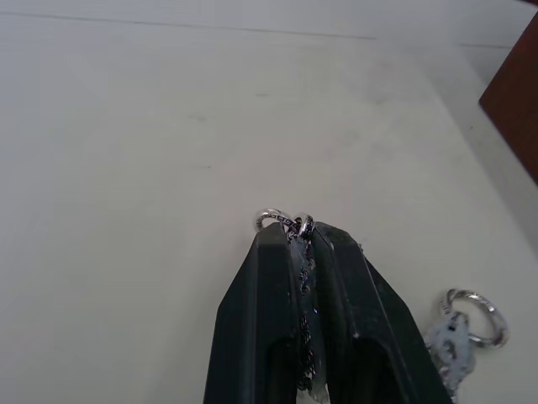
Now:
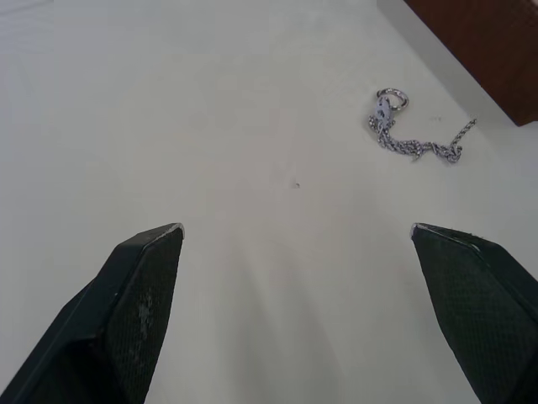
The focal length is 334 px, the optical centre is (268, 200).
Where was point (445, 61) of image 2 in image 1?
out of view
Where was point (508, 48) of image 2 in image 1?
out of view
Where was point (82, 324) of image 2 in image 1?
on the gripper
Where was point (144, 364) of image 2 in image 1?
on the gripper
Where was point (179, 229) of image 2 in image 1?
on the gripper
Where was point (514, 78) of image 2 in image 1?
out of view
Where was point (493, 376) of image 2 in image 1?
on the gripper
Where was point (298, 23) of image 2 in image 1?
[347, 135]
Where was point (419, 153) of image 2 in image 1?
out of view
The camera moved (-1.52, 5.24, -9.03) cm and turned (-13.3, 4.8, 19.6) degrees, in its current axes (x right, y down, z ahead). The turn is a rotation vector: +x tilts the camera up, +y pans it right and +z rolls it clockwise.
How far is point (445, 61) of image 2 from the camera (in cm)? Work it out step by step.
Match in image 1: out of view, so can't triangulate
Estimated depth ≈ 21.6 cm
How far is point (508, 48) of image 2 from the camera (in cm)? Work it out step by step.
Match in image 1: out of view, so can't triangulate
Estimated depth ≈ 18.1 cm
